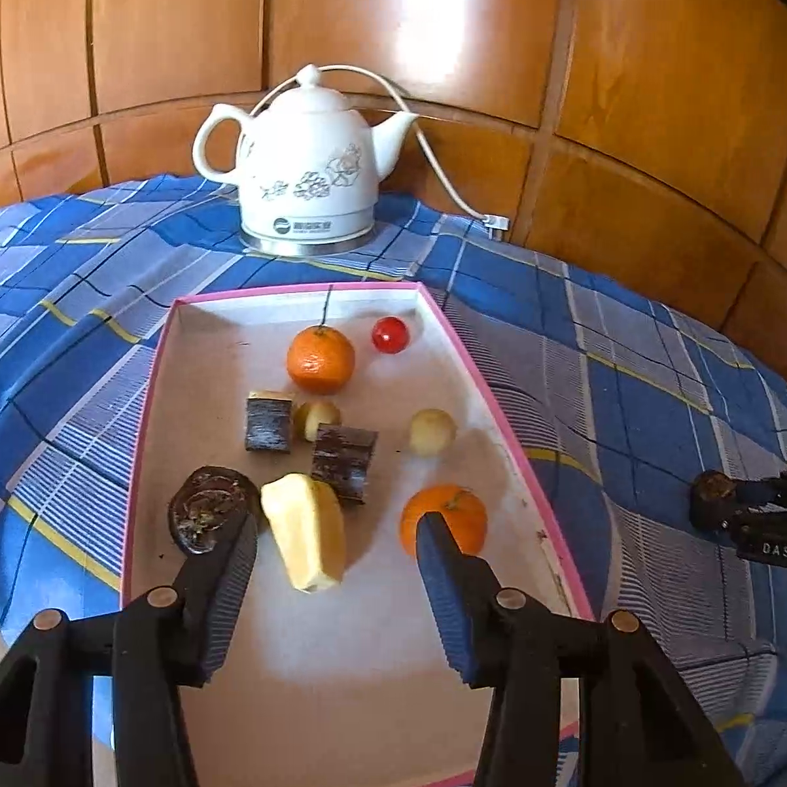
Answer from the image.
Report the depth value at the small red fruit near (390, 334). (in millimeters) around 261 millimeters
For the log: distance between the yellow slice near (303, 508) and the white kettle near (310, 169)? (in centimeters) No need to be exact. around 31 centimeters
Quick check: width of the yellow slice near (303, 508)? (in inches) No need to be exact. around 1 inch
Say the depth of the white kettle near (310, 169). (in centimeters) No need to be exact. around 32 centimeters
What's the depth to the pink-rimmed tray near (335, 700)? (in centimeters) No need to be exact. around 13 centimeters
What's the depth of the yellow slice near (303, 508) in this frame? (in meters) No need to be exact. around 0.15 meters
